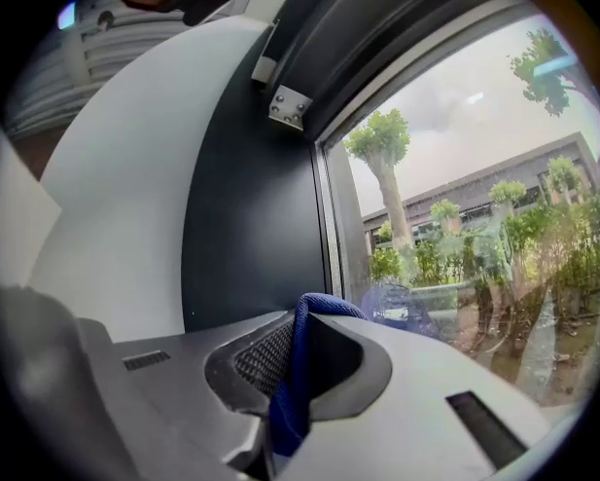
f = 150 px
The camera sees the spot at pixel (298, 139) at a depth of 15 cm.
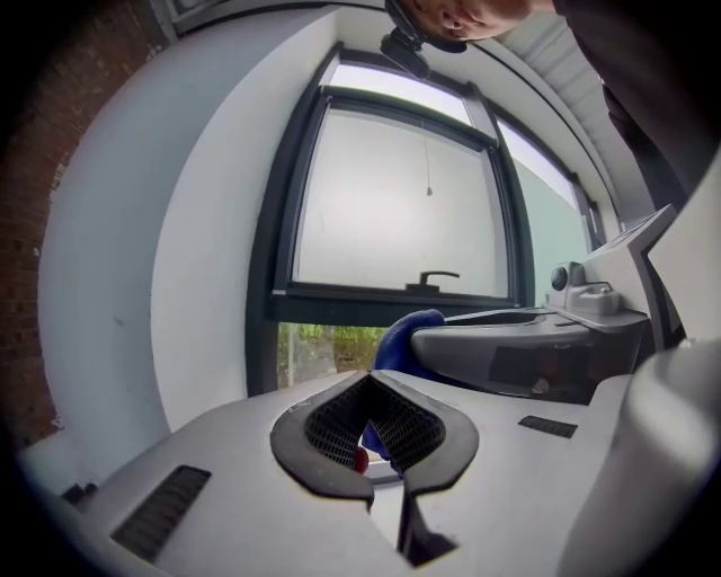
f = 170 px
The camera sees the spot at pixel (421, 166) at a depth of 60 cm.
